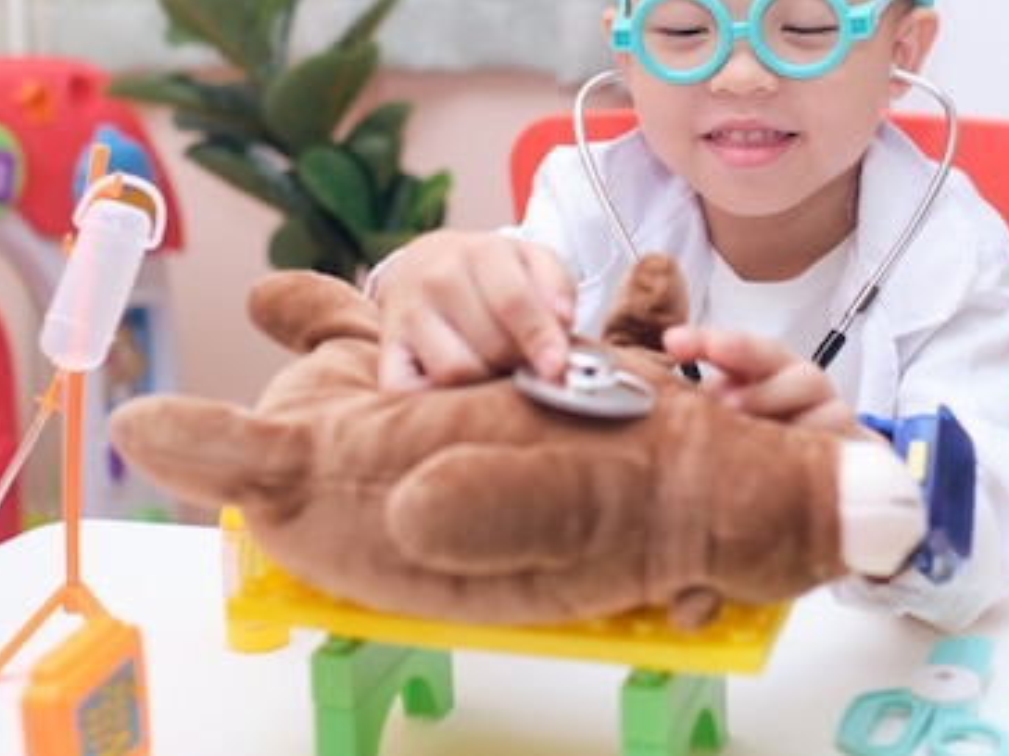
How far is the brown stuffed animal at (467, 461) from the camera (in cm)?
43.6
